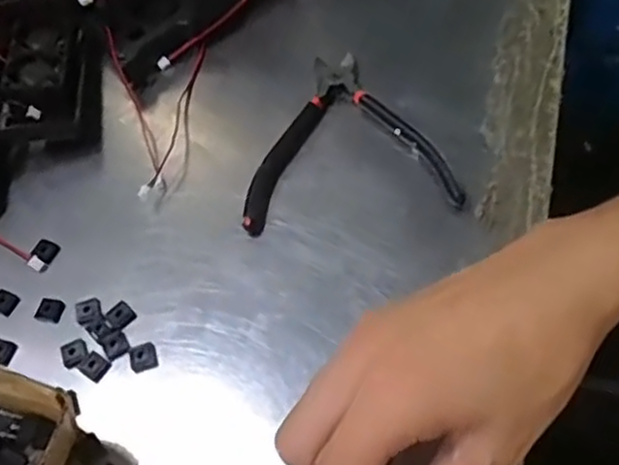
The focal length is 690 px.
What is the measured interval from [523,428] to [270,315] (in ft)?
0.562

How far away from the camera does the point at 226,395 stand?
36.3 centimetres

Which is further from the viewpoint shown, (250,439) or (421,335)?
(250,439)

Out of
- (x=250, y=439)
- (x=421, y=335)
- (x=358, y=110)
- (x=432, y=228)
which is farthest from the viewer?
(x=358, y=110)

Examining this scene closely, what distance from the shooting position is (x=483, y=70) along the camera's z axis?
0.461 meters

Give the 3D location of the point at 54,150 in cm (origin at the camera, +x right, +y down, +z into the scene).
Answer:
(-17.3, -5.5, 46.6)

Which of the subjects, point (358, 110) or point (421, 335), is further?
point (358, 110)

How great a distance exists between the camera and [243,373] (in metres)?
0.365

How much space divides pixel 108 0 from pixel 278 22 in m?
0.126

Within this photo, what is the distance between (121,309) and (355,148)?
172 mm

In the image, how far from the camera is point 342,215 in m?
0.404

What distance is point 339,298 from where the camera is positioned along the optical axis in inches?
14.67

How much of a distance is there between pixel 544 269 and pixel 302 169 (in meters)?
0.207

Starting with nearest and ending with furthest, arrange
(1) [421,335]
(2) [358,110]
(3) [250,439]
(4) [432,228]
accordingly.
1. (1) [421,335]
2. (3) [250,439]
3. (4) [432,228]
4. (2) [358,110]

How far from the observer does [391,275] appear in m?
0.378

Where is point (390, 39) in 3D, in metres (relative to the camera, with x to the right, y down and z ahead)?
(0.058, -0.139, 0.498)

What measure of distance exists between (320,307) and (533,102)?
0.196 m

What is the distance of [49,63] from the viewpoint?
0.484 meters

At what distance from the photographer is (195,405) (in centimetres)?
36.6

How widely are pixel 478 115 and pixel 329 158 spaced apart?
9.9cm

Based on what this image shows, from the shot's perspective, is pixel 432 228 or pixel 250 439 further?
pixel 432 228

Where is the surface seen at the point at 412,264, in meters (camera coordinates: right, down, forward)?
(0.057, 0.018, 0.379)

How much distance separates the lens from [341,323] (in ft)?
1.191
